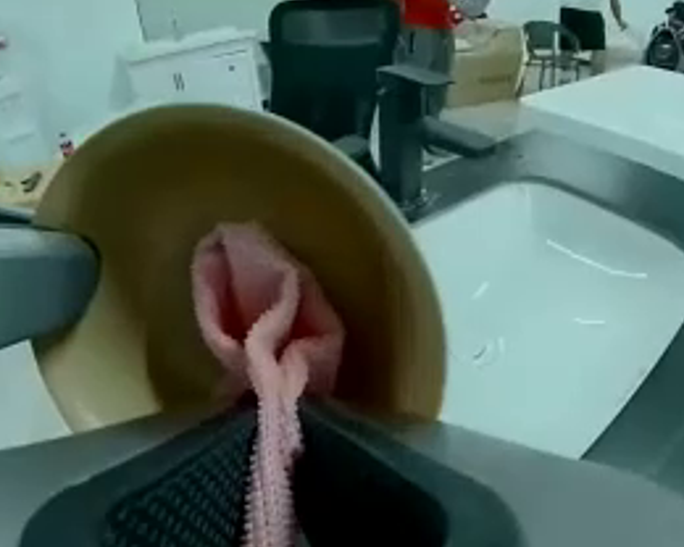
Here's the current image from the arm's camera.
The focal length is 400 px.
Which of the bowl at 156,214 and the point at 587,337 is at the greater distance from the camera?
The point at 587,337
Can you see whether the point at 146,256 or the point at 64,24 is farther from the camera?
The point at 64,24
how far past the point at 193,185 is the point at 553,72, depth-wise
Roughly 289.7 cm
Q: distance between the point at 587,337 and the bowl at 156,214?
Roughly 52.1 cm
